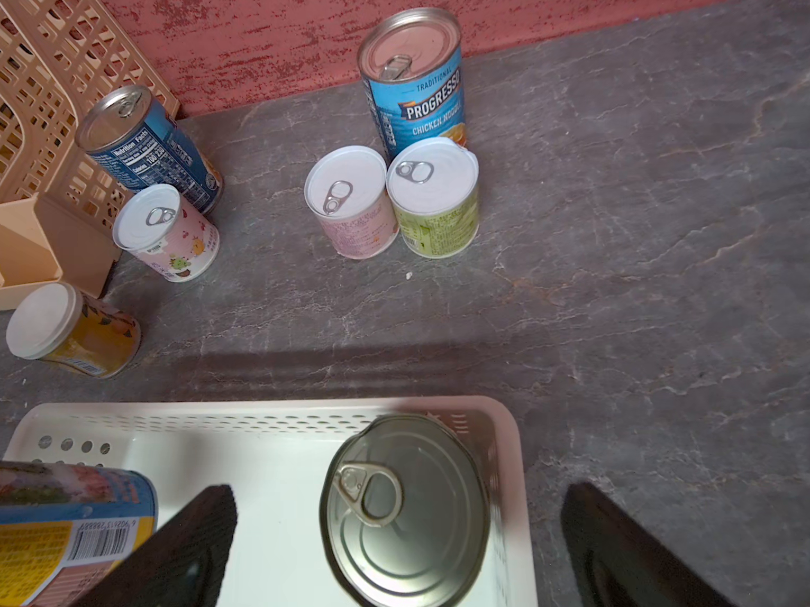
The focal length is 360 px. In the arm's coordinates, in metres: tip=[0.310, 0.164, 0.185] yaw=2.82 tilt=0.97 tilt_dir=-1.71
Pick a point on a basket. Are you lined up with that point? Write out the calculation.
Basket: pixel (263, 448)
Going straight down, the gripper lands at: (433, 507)
Error right in the picture ≈ -0.153 m
Error up in the picture ≈ 0.039 m
Picture right, in the arm's axes = (cos(yaw), sin(yaw)) = (cos(2.82), sin(2.82)) = (-0.949, 0.316)
Picture up, in the arm's axes = (-sin(yaw), cos(yaw)) = (-0.316, -0.949)
Move = error right * picture right + error up * picture up = -0.153 * (-0.949, 0.316) + 0.039 * (-0.316, -0.949) = (0.133, -0.085) m
Goal = tip + move = (0.310, 0.164) + (0.133, -0.085) = (0.443, 0.079) m
Length of the move = sqrt(0.133^2 + (-0.085)^2) = 0.158 m
Lined up (within 0.02 m)? 0.158 >= 0.02, so no
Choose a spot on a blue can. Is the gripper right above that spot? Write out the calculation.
Blue can: pixel (129, 135)
Going straight down, the gripper lands at: (433, 507)
Error right in the picture ≈ -0.270 m
Error up in the picture ≈ 0.284 m
Picture right, in the arm's axes = (cos(yaw), sin(yaw)) = (cos(2.82), sin(2.82)) = (-0.949, 0.316)
Picture up, in the arm's axes = (-sin(yaw), cos(yaw)) = (-0.316, -0.949)
Move = error right * picture right + error up * picture up = -0.270 * (-0.949, 0.316) + 0.284 * (-0.316, -0.949) = (0.166, -0.355) m
Goal = tip + move = (0.310, 0.164) + (0.166, -0.355) = (0.476, -0.191) m
Length of the move = sqrt(0.166^2 + (-0.355)^2) = 0.392 m
Lined up (within 0.02 m)? 0.392 >= 0.02, so no
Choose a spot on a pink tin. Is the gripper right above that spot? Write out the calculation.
Pink tin: pixel (161, 229)
Going straight down, the gripper lands at: (433, 507)
Error right in the picture ≈ -0.258 m
Error up in the picture ≈ 0.218 m
Picture right, in the arm's axes = (cos(yaw), sin(yaw)) = (cos(2.82), sin(2.82)) = (-0.949, 0.316)
Picture up, in the arm's axes = (-sin(yaw), cos(yaw)) = (-0.316, -0.949)
Move = error right * picture right + error up * picture up = -0.258 * (-0.949, 0.316) + 0.218 * (-0.316, -0.949) = (0.176, -0.288) m
Goal = tip + move = (0.310, 0.164) + (0.176, -0.288) = (0.486, -0.124) m
Length of the move = sqrt(0.176^2 + (-0.288)^2) = 0.338 m
Lined up (within 0.02 m)? 0.338 >= 0.02, so no
